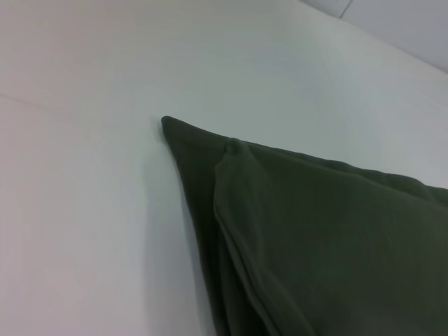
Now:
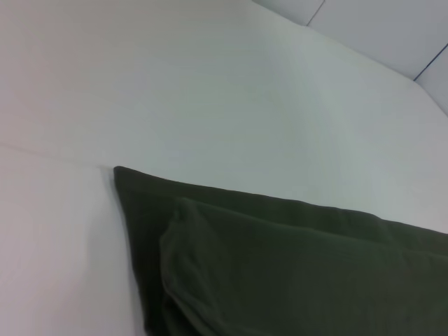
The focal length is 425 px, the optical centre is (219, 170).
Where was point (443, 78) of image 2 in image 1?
out of view
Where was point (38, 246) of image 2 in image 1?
[38, 198]
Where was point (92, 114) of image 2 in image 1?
[108, 78]
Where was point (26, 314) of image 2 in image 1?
[18, 266]
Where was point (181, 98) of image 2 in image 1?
[205, 71]
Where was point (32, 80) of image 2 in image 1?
[46, 41]
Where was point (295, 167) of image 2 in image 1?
[329, 146]
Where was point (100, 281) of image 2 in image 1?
[106, 239]
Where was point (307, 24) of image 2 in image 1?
[340, 16]
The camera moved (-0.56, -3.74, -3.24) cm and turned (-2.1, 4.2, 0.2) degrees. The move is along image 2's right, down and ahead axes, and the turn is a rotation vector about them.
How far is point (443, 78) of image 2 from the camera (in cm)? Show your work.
Match in image 1: out of view, so can't triangulate
Depth by eye ≈ 104.7 cm
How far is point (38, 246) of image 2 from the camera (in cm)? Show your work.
Match in image 1: (38, 198)
Lens distortion: small
Without the rotation = (38, 198) rotated by (2.1, -4.2, -0.2) degrees = (0, 184)
Disparity in y = 184 - 246 = -62 px
Pixels from centre = 184 - 170 = 14 px
Depth = (focal length · move down - pixels from centre · move ahead) / disparity = (425 · (-3.74) - 14 · (-3.24)) / (-62) = (-1589.5 - (-45.36)) / (-62) = -1544.14 / (-62) = 24.9 cm
